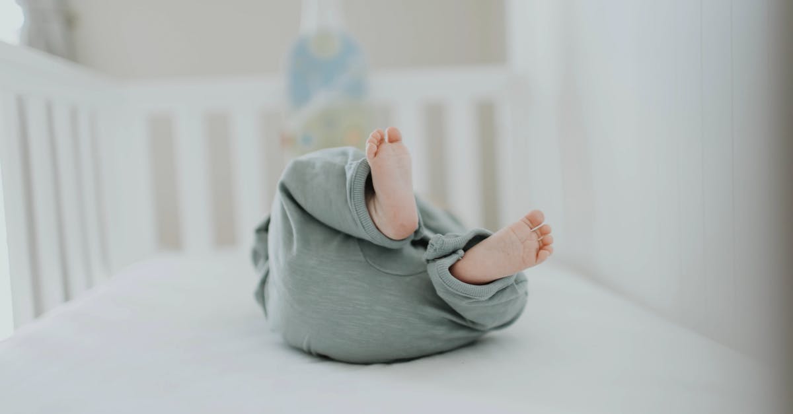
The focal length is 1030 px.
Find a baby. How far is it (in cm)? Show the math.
Position in the image: (384, 260)
Endpoints: (258, 234), (524, 288)
Apparent size = √((524 - 258)² + (288 - 234)²) = 271 px
Real size ≈ 25.9 cm
Depth = focal length × real size / apparent size = 1030 × 25.9 / 271 = 98.4 cm
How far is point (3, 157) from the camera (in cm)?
109.4
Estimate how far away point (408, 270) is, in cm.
99.3
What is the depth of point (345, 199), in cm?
96.8
